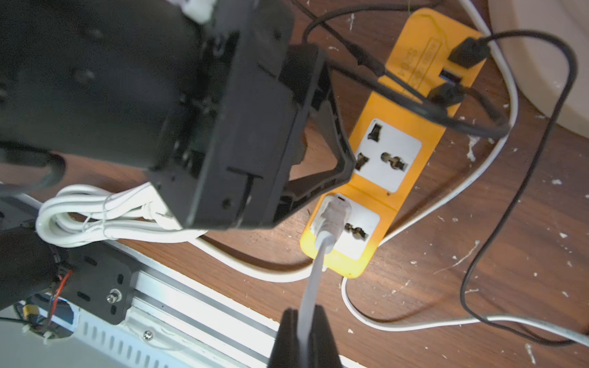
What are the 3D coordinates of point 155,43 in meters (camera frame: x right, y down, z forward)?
(-0.039, -0.037, 0.066)

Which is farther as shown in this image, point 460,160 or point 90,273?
point 90,273

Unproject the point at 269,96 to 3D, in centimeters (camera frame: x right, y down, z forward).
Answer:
(-0.8, -2.5, 7.2)

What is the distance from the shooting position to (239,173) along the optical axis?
72 mm

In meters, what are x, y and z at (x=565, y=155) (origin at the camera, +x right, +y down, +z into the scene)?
(0.182, -0.018, 0.158)

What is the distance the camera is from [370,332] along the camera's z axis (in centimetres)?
19.8

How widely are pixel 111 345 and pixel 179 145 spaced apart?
29.8 centimetres

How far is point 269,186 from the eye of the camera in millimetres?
83

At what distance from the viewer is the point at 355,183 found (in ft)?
0.483

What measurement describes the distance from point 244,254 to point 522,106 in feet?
0.752

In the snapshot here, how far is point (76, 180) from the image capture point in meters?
0.223

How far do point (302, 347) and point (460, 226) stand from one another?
0.520ft

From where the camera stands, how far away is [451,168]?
0.169m

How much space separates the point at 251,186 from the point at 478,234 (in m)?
0.182

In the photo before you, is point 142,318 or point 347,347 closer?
point 347,347

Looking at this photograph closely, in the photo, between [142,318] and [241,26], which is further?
[142,318]

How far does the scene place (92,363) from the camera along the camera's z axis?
258 mm

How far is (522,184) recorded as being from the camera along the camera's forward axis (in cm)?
16.3

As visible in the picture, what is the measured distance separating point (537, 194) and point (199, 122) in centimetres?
22.1

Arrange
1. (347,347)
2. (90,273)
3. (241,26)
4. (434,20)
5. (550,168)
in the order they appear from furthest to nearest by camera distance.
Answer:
(90,273) > (347,347) > (550,168) > (434,20) > (241,26)

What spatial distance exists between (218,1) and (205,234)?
177 millimetres

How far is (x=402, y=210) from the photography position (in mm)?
178

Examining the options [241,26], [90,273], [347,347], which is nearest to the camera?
[241,26]
